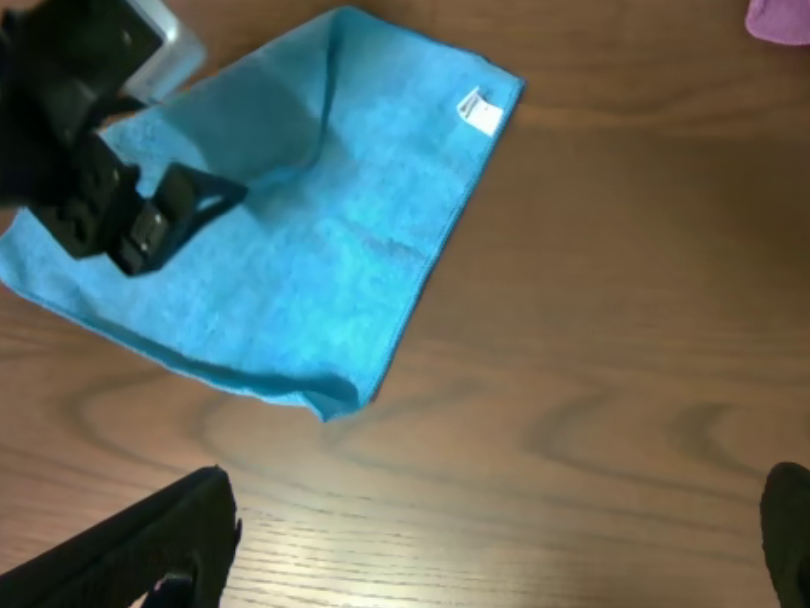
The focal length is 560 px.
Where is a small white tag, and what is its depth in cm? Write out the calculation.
Position in the image: (482, 115)
Opposite edges: (464, 98), (497, 126)
Size in the image = √((497 - 464)² + (126 - 98)²) = 43 px
True size ≈ 3.2 cm
Depth = focal length × true size / size in the image = 560 × 3.2 / 43 = 41.7 cm
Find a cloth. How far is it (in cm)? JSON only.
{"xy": [270, 314], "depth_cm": 38.8}
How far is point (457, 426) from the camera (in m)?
0.366
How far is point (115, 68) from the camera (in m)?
0.243
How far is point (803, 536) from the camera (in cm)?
8.3
